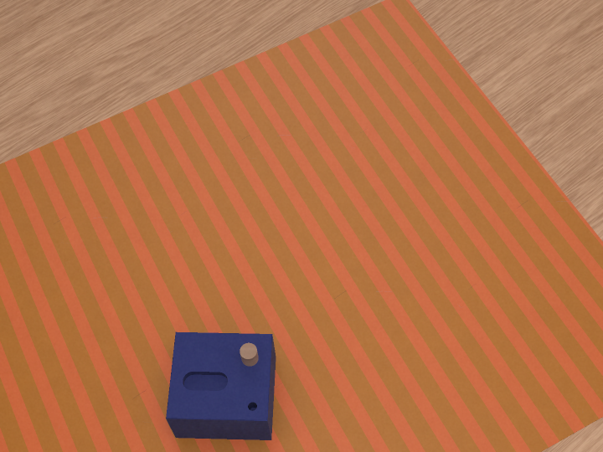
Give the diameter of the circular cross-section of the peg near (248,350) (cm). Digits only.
1.1

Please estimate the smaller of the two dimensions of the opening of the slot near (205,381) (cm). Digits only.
1.3

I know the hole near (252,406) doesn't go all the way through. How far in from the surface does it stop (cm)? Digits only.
1.0

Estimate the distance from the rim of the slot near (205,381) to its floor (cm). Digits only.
0.6

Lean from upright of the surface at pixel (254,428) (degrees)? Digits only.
0

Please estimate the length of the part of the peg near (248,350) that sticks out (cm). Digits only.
1.2

